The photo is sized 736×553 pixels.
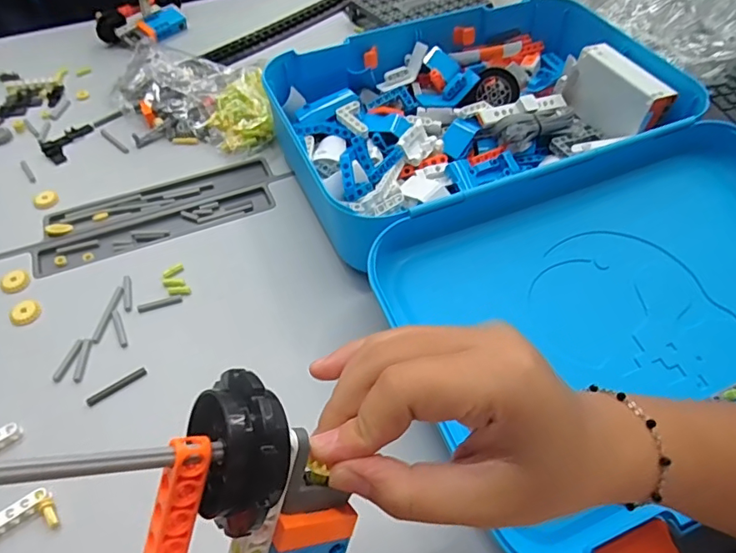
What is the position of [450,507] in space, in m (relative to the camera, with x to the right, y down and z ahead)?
(0.028, 0.078, 0.171)

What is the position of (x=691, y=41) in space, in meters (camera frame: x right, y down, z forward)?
(0.419, -0.304, 0.677)

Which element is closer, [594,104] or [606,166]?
[606,166]

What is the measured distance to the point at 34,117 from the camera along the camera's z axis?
2.145ft

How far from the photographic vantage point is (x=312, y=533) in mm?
178

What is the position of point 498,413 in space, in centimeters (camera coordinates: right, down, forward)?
(4.2, 4.4, 16.5)

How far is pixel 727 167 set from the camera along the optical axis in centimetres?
50.2

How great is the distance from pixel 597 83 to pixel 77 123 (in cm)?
61.5

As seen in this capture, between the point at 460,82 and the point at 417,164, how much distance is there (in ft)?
0.387

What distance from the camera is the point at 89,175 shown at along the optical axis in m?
0.592

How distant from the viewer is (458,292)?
1.426ft

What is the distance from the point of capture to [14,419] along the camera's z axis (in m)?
0.412

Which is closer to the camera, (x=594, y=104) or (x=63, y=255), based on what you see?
(x=63, y=255)

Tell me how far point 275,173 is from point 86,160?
22.3 cm

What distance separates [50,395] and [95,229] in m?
0.190

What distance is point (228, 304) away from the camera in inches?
19.04

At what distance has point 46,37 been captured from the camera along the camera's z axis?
2.540ft

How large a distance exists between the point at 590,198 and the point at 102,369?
453mm

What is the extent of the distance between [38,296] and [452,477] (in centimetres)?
45.6

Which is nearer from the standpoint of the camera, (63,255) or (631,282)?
(631,282)

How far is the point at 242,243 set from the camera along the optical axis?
1.724 ft

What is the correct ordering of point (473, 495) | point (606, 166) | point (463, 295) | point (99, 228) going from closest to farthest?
point (473, 495) < point (463, 295) < point (606, 166) < point (99, 228)

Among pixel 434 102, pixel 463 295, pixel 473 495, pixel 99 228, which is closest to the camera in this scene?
pixel 473 495
